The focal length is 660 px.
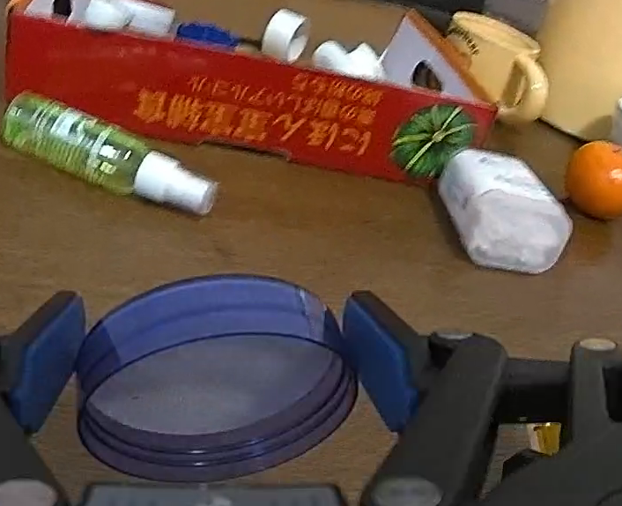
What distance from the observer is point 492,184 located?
0.401m

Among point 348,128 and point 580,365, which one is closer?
point 580,365

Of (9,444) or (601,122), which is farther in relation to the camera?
(601,122)

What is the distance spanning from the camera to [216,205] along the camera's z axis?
0.373m

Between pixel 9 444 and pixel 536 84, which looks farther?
pixel 536 84

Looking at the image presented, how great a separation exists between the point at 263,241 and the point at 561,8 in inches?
18.63

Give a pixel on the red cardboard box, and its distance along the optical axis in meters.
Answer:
[221,101], 0.404 meters

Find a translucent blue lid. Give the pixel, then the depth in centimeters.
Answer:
(212,373), 14.2 centimeters

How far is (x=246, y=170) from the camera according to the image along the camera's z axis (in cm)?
41.5

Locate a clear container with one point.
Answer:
[505,210]

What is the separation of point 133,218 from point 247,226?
0.064 m

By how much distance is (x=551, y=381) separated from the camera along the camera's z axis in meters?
0.101

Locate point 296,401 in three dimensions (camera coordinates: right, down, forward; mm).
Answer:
(-3, 34, 149)

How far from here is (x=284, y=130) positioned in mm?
424

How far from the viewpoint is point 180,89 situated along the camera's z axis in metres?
0.394

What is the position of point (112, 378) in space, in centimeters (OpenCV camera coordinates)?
(-4.2, 2.8, 13.7)

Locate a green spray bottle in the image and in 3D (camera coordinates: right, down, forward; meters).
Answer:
(107, 152), at (-0.109, -0.053, 0.340)

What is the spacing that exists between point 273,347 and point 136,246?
200 millimetres

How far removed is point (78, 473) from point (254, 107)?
266 millimetres

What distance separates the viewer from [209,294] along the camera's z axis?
13.7 centimetres

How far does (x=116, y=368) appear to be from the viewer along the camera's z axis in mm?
133
